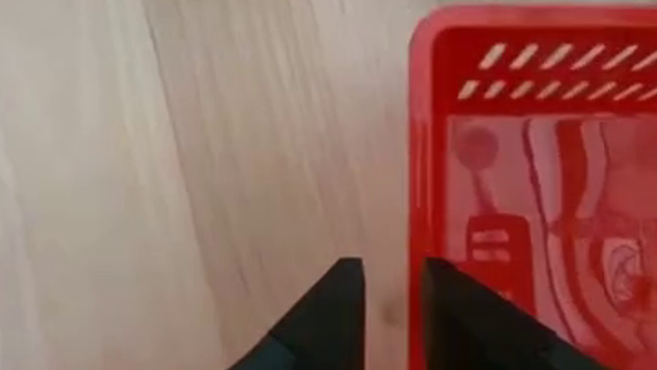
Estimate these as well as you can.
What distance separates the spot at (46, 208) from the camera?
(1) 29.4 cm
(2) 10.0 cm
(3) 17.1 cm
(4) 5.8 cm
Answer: (3) 17.1 cm
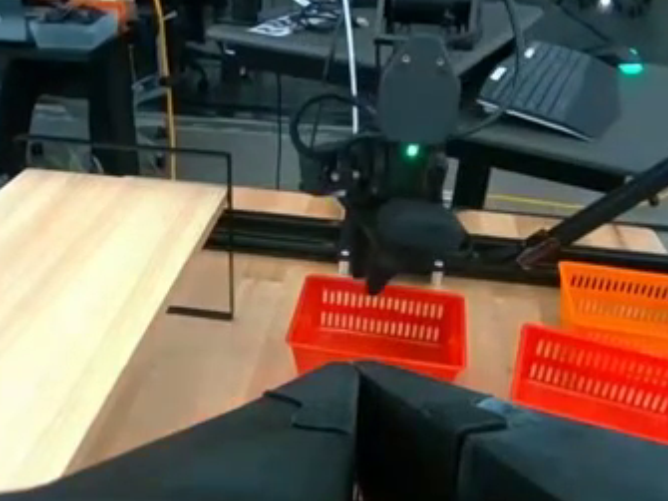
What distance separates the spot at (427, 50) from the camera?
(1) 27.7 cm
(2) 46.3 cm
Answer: (2) 46.3 cm
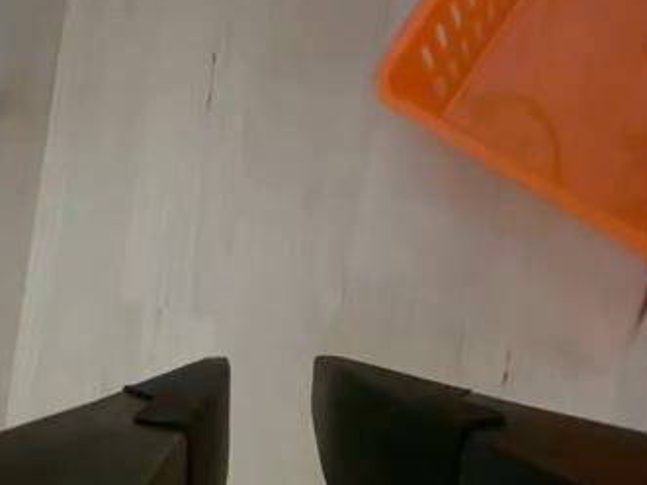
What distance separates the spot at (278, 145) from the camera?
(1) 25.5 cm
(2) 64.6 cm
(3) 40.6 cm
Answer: (1) 25.5 cm
